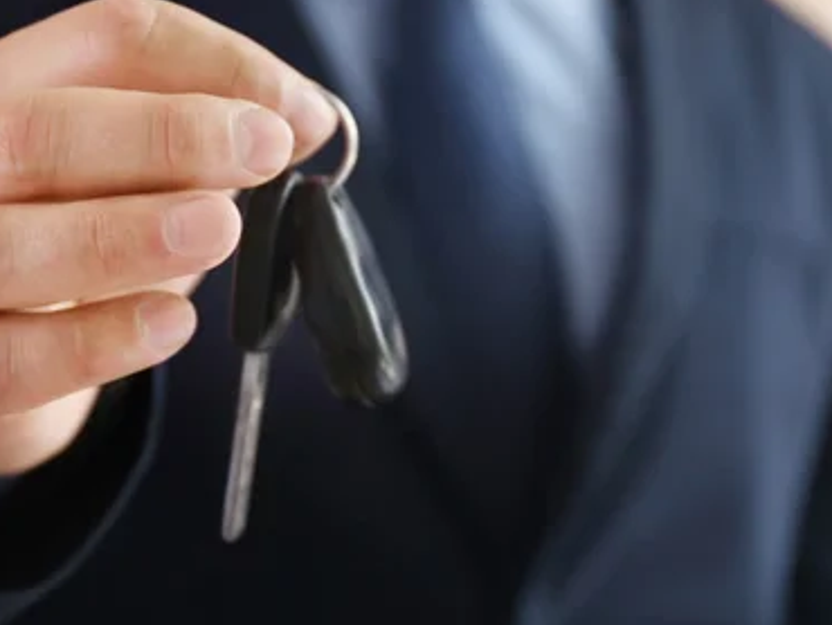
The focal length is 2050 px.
Q1. The suit lapel at 646,248 vs the key ring, which is nearer the lens?
A) the suit lapel
B) the key ring
A1. B)

Q2. What's the camera depth reading for the black key fob at 347,297?
A) 0.459 metres
B) 0.209 metres
A2. A)

Q3. Depth-wise, which is further back, the car key at 257,331 or the spot at pixel 779,248?
A) the car key at 257,331
B) the spot at pixel 779,248
A3. B)

Q4. Say the depth of the spot at pixel 93,133.
A) 0.255 metres
B) 0.417 metres
C) 0.682 metres
A4. B)

